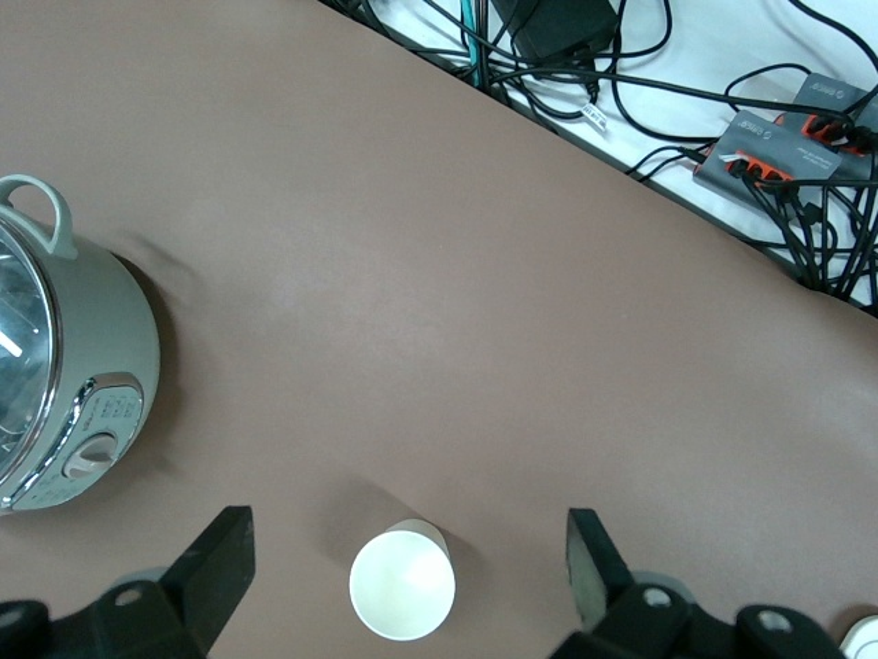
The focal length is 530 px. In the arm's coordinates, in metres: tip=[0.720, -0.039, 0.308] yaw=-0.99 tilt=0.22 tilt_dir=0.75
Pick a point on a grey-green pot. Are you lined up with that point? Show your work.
Grey-green pot: at (69, 371)
Where the gripper would land: (447, 451)
Error right in the image ≈ -0.257 m
Error up in the image ≈ 0.069 m
Image right, in the arm's axes = (cos(yaw), sin(yaw)) = (cos(-0.99), sin(-0.99)) = (0.549, -0.836)
Image up, in the arm's axes = (-sin(yaw), cos(yaw)) = (0.836, 0.549)
Move = error right · image right + error up · image up = -0.257 · (0.549, -0.836) + 0.069 · (0.836, 0.549) = (-0.083, 0.253) m
Goal = tip + move = (0.720, -0.039) + (-0.083, 0.253) = (0.637, 0.214) m
Length of the move = √((-0.083)² + 0.253²) = 0.266 m
Lined up (within 0.02 m)? 0.266 ≥ 0.02, so no
